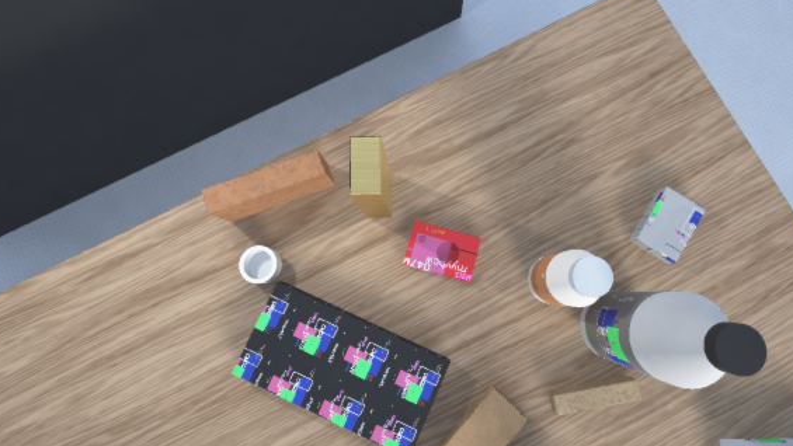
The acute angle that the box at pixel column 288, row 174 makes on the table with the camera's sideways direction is 20°.
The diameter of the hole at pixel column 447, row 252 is 2.2 centimetres.
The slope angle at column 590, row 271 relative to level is 0°.
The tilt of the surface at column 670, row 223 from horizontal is 0°.
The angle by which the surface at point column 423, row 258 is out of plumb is 90°.
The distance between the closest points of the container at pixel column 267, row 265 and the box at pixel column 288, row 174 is 3.4 centimetres.
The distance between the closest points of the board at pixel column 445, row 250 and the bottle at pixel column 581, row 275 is 5.4 centimetres.
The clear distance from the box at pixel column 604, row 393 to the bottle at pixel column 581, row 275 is 7.7 centimetres.
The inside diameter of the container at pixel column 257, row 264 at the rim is 2.8 centimetres.
